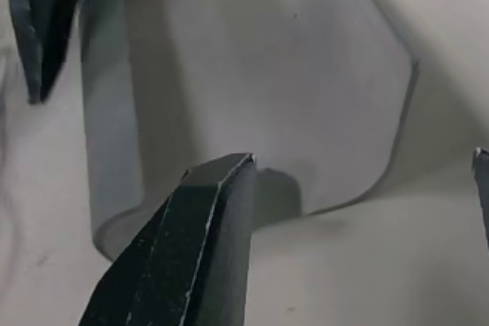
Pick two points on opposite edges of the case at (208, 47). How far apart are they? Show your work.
True span ≈ 9.6 cm
Endpoints: (82, 75), (381, 9)
Span in pixels = sqrt((381 - 82)^2 + (75 - 9)^2) = 306 px
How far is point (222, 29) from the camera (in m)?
0.238
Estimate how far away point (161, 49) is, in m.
0.226
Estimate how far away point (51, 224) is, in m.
0.184
